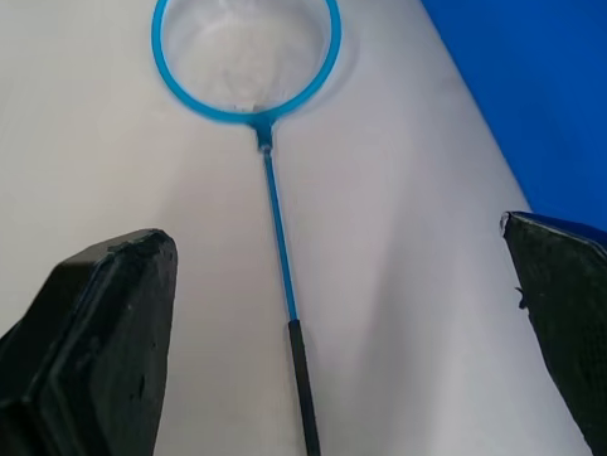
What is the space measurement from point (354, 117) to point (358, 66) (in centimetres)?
2.4

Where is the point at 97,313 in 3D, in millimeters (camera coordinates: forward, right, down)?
(63, -26, 11)

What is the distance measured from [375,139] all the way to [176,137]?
7.3cm

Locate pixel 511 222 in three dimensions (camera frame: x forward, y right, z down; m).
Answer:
(0.094, 0.040, -0.001)

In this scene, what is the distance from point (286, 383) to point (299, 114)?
0.10 meters

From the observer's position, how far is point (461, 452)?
0.462 ft

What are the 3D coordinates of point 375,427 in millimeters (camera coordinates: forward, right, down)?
(144, 21, 58)

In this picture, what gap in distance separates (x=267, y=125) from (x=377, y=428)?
0.359ft

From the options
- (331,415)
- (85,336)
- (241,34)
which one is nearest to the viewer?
(85,336)

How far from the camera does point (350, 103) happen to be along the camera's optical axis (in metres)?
0.19

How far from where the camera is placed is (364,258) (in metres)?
0.16

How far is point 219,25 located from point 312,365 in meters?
0.14

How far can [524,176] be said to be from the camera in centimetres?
17.3

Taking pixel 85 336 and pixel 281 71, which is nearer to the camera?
pixel 85 336

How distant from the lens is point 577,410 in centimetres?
7.6

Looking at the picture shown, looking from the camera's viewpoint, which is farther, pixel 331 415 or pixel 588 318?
pixel 331 415

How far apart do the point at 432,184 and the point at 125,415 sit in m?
0.13

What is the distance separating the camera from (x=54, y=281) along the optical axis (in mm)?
68

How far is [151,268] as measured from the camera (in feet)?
0.26

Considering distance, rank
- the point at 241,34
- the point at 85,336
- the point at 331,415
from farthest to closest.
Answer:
the point at 241,34 → the point at 331,415 → the point at 85,336

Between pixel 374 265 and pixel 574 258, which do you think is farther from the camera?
pixel 374 265

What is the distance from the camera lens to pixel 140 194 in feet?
0.56

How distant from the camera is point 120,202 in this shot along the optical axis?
0.562ft
